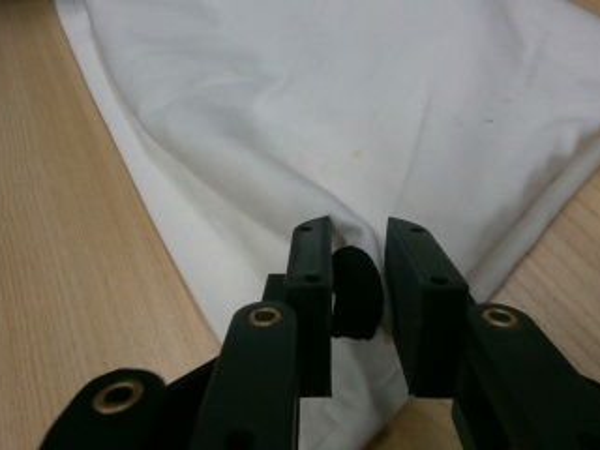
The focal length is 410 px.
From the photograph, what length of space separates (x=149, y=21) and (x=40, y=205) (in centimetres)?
11.7

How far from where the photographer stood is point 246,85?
185 millimetres

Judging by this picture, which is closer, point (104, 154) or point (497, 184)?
point (497, 184)

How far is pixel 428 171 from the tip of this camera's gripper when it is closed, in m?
0.039

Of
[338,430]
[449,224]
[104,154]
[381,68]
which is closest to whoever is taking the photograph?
[338,430]

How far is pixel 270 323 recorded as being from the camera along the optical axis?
66mm

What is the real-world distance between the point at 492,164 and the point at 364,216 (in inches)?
1.66

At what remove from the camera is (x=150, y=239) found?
15.8 centimetres

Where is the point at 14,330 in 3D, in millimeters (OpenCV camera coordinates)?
(-102, 38, 149)

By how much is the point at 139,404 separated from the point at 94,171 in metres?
0.158

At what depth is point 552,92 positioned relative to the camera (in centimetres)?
13.9

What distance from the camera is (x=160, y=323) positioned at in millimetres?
138

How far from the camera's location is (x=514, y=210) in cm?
10.9

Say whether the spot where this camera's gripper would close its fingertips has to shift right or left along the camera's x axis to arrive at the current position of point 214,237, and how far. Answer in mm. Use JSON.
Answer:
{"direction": "left", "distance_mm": 43}

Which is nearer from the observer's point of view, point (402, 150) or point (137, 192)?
point (402, 150)

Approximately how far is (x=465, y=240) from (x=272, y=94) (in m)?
0.110

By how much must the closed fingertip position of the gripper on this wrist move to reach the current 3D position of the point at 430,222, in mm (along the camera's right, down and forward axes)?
(22, -7, 2)

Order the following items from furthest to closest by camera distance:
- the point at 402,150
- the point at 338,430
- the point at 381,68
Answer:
the point at 381,68
the point at 402,150
the point at 338,430

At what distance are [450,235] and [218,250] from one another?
2.83 inches

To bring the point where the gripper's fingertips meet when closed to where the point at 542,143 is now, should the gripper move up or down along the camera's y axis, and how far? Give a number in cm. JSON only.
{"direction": "up", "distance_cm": 3.1}

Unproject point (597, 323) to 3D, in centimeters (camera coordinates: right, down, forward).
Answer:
(8.2, 2.7, 10.8)

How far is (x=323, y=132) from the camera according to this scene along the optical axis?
16.0cm

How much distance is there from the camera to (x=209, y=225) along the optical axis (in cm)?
14.3

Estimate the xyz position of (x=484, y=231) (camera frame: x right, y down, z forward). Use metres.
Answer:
(0.049, 0.002, 0.106)

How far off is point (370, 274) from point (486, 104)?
8.9 cm

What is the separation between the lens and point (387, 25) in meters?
0.181
